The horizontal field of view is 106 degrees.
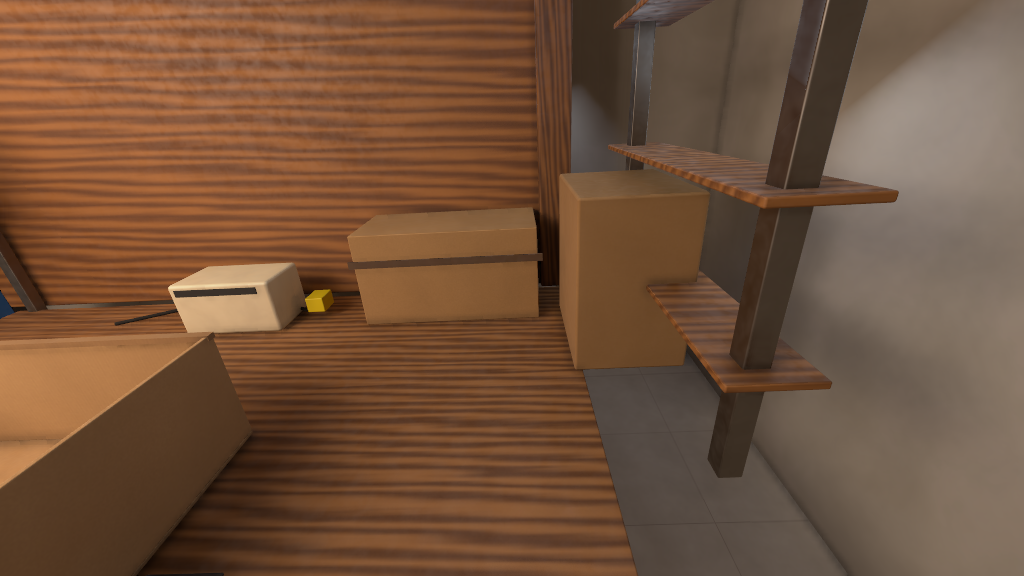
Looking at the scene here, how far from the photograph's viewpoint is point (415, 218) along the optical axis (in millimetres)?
1804

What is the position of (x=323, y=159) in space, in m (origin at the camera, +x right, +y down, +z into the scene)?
(-0.875, -0.597, 1.810)

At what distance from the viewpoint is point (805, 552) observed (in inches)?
58.45

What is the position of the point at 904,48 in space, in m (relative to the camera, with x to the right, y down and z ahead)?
(1.130, -0.690, 1.123)

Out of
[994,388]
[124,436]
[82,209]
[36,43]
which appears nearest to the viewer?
[124,436]

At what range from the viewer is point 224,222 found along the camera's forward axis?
1934 millimetres

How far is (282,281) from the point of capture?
5.729 feet

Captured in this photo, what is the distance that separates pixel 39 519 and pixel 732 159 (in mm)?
1595

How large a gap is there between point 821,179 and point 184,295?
2.181 m

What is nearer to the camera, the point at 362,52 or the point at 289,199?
the point at 362,52

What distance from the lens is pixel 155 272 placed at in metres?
2.045

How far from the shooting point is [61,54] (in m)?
1.641

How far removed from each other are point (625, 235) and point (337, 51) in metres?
1.436

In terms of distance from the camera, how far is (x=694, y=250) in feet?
3.864

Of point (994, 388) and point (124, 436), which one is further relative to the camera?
point (994, 388)

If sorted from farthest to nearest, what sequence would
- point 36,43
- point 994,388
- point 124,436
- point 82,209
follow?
1. point 82,209
2. point 36,43
3. point 994,388
4. point 124,436

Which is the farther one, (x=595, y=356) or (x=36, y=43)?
(x=36, y=43)

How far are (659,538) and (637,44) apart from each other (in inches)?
74.20

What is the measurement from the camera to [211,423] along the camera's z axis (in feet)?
3.312

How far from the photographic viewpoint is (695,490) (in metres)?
1.746

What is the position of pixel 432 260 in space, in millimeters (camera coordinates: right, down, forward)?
(-329, -114, 1612)

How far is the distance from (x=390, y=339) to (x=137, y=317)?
134.9 centimetres

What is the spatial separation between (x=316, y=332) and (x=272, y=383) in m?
0.353
